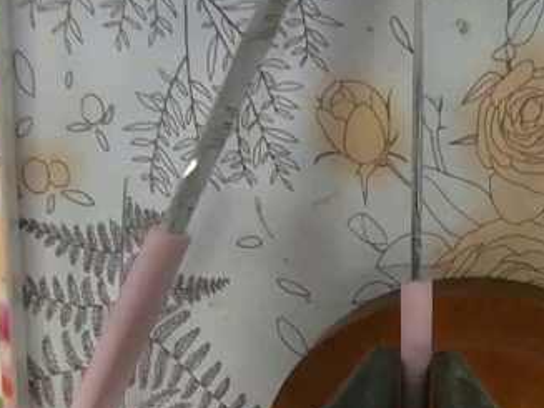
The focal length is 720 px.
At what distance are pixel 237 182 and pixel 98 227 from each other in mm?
40

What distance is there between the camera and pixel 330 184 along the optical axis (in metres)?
0.169

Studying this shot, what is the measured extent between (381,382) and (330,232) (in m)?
0.057

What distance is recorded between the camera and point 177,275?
0.188 meters

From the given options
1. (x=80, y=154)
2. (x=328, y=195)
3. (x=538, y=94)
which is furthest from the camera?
(x=80, y=154)

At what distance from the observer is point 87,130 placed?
18.8 cm

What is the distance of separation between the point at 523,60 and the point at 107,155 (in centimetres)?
10.1

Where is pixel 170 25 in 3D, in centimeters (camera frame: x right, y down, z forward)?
(-2.2, -4.0, 17.5)

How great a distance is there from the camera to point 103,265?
19.5 centimetres

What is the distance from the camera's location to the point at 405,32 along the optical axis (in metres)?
0.156

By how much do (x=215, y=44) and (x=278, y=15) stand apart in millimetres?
16

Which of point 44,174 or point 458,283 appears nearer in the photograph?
point 458,283

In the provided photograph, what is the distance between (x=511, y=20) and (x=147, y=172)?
0.304 ft

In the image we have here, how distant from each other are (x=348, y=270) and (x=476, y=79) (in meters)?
0.053

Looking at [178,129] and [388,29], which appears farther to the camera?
[178,129]

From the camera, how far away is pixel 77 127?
189 millimetres

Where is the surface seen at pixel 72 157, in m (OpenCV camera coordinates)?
(-0.047, -0.011, 0.191)

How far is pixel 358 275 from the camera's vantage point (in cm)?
17.1

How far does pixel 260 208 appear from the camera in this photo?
0.176 meters

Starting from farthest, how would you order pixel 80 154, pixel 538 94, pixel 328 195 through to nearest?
pixel 80 154, pixel 328 195, pixel 538 94

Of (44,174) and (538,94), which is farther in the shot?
(44,174)

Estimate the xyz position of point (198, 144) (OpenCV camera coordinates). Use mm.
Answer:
(-16, -14, 179)

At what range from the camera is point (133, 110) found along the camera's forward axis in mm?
183
